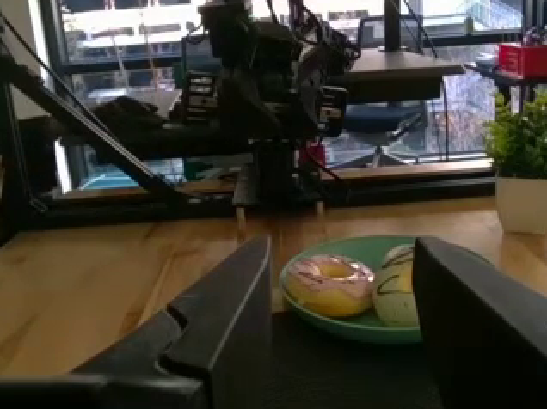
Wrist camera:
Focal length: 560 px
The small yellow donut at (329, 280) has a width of 76 millimeters.
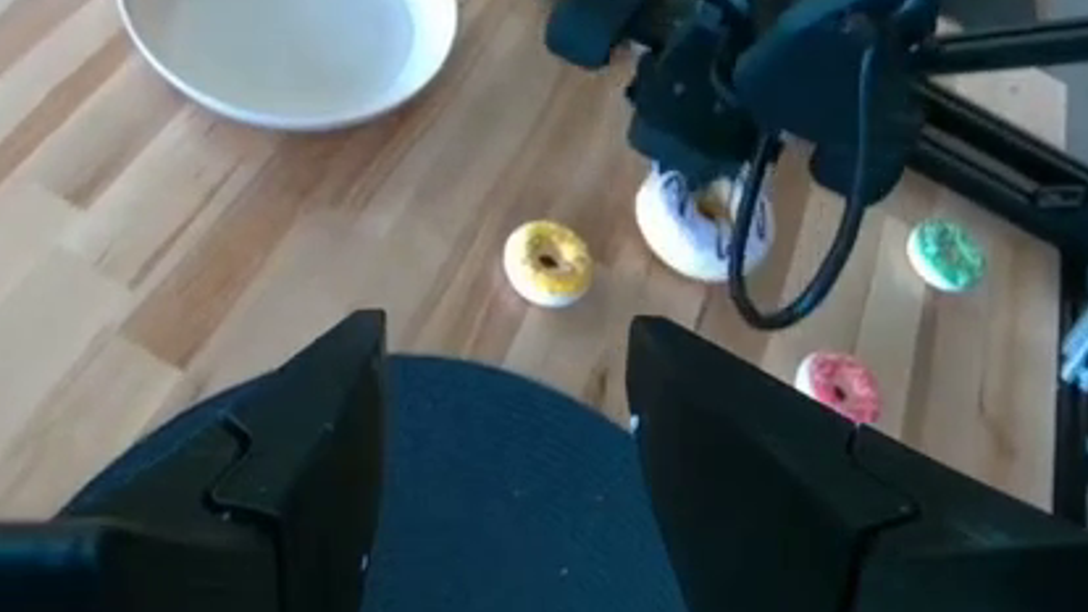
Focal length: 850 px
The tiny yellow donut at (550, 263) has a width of 50 millimeters.
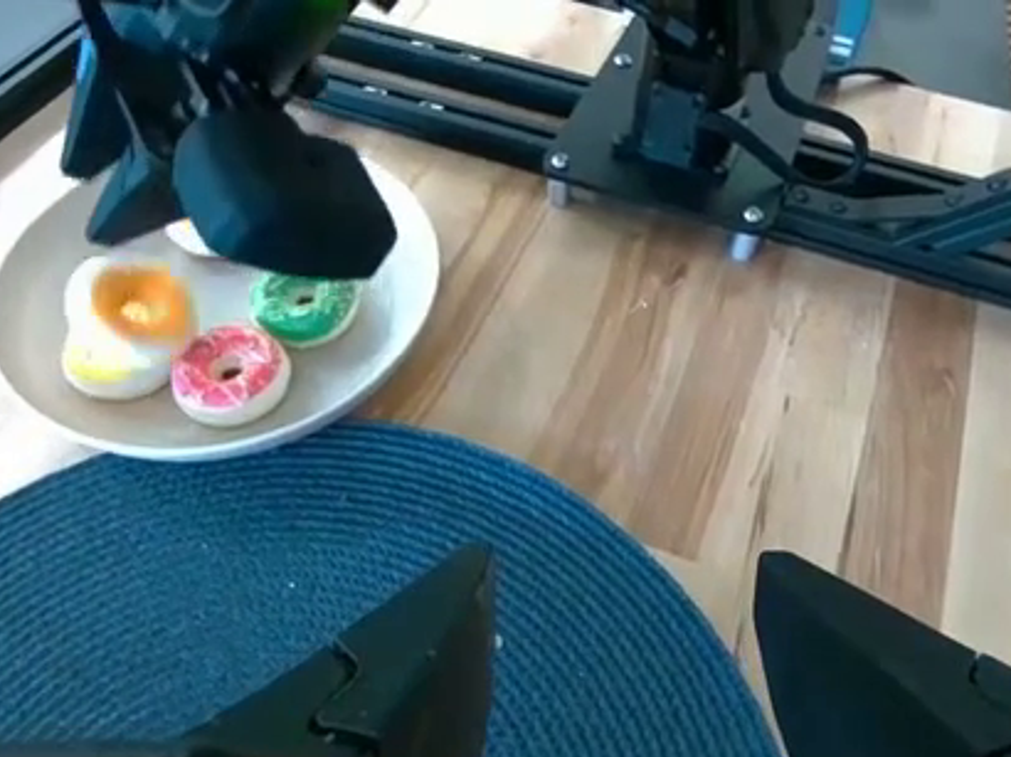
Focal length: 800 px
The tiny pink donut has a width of 50 millimeters.
